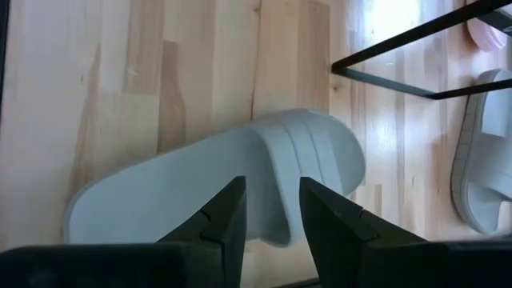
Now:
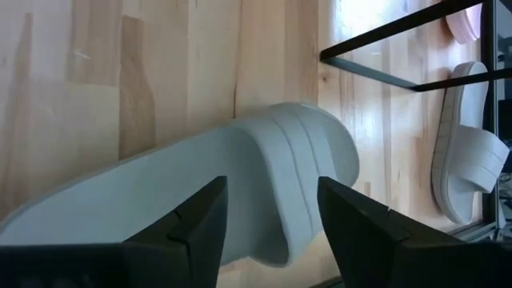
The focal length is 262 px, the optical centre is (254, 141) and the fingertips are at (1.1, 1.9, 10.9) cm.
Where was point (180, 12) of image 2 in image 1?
[208, 35]
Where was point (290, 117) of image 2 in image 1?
[297, 121]
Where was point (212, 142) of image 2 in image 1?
[229, 141]
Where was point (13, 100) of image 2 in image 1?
[86, 106]
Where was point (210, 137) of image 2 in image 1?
[229, 136]
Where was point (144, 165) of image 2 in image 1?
[175, 158]
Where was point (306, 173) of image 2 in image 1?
[308, 172]
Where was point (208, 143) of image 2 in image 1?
[226, 141]
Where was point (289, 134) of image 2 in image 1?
[294, 137]
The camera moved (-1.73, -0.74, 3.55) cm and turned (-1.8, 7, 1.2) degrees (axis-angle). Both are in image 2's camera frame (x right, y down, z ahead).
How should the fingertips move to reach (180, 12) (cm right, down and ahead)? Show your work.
In image 1: (208, 35)
Lens distortion: small, but the shift is too small to rely on once the turn is undone
Depth ≈ 18.9 cm
Right of the camera = (x − centre x) × depth / focal length = (180 − 254) × 18.9 / 262 = -5.3 cm
Down from the camera = (y − centre y) × depth / focal length = (12 − 141) × 18.9 / 262 = -9.3 cm
From the fingertips = (right, down, depth) − fingertips = (-5.3, -9.3, 18.9) − (1.1, 1.9, 10.9) = (-6.4, -11.2, 8.0) cm
Would the fingertips close on that exact spot? no
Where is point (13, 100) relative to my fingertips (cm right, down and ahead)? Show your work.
In image 1: (86, 106)
Lens distortion: small
Without the rotation = (86, 106) rotated by (1.8, -7, -1.2) degrees = (35, 98)
Disparity in x = 35 − 13 = 22 px
Pixels from centre = 35 − 254 = -219 px
Depth = (focal length × move right − pixels from centre × move ahead) / disparity = (262 × (-1.73) − (-219) × 3.55) / 22 = (-453.26 − (-777.45)) / 22 = 324.19 / 22 = 14.7 cm
Right of the camera ≈ -13.7 cm
Down from the camera ≈ -2.3 cm
From the fingertips = (right, down, depth) − fingertips = (-13.7, -2.3, 14.7) − (1.1, 1.9, 10.9) = (-14.8, -4.2, 3.8) cm
Would the fingertips close on that exact spot? no
